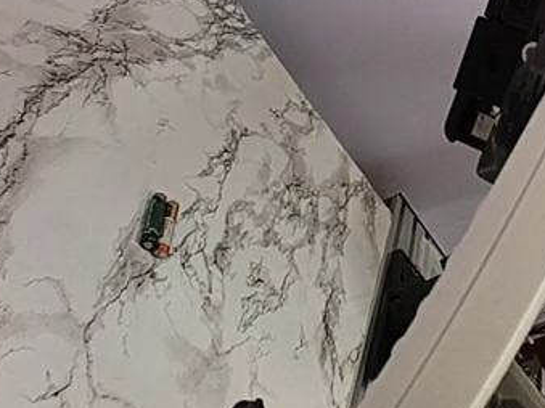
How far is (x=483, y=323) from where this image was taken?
0.241 feet

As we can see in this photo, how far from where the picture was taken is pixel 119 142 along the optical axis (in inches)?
14.52

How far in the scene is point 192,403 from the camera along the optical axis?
1.036 ft

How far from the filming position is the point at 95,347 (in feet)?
0.932

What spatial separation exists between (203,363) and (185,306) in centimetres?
3.9

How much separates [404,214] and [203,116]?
1.143 feet

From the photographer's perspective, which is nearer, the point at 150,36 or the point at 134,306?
the point at 134,306

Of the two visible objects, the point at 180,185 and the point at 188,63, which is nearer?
the point at 180,185

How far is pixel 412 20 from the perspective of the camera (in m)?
0.596

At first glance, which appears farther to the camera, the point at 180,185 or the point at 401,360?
the point at 180,185

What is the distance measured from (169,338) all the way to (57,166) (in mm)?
124

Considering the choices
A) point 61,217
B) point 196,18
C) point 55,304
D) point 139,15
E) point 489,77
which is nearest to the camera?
point 489,77

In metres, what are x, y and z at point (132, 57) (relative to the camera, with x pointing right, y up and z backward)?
(-0.115, 0.114, -0.417)

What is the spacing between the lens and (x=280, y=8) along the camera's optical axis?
2.087ft

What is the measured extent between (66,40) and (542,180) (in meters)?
0.365

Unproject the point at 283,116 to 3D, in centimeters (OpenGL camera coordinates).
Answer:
(1.1, 9.2, -57.1)

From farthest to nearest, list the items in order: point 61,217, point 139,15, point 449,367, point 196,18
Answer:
point 196,18 → point 139,15 → point 61,217 → point 449,367

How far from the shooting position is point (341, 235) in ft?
1.805

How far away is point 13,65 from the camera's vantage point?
0.317 meters

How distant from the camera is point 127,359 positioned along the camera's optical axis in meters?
0.298

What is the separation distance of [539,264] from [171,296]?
295 mm

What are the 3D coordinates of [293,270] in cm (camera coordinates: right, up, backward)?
(1.7, -5.7, -46.1)

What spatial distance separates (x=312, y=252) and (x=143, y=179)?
0.614ft
